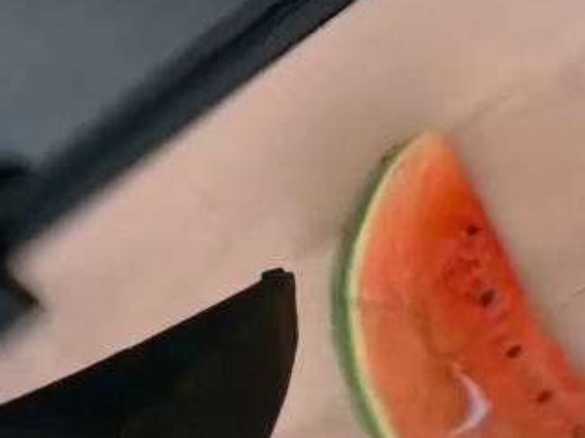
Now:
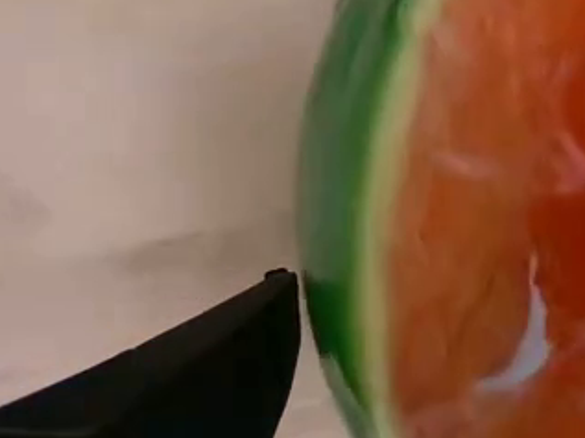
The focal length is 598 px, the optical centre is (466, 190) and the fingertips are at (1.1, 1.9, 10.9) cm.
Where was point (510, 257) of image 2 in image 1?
[441, 367]
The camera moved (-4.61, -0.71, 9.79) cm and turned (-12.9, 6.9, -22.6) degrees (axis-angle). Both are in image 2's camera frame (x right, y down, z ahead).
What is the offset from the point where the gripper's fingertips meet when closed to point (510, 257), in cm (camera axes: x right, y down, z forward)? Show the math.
Same point in image 1: (441, 367)
Lens distortion: small
With the camera's turn undone = (441, 367) rotated by (12.9, -6.9, 22.6) degrees = (333, 196)
Disparity in x = 333 - 510 = -177 px
Pixels from centre = 333 - 466 = -133 px
Depth = (focal length * move right - pixels from centre * move ahead) / disparity = (598 * (-4.61) - (-133) * 9.79) / (-177) = (-2756.78 - (-1302.07)) / (-177) = -1454.71 / (-177) = 8.2 cm
Right of the camera = (x - centre x) * depth / focal length = (510 - 466) * 8.2 / 598 = 0.6 cm
Down from the camera = (y - centre y) * depth / focal length = (257 - 190) * 8.2 / 598 = 0.9 cm
From the fingertips = (right, down, depth) - fingertips = (0.6, 0.9, 8.2) - (1.1, 1.9, 10.9) = (-0.5, -1.0, -2.7) cm
Between the fingers? maybe
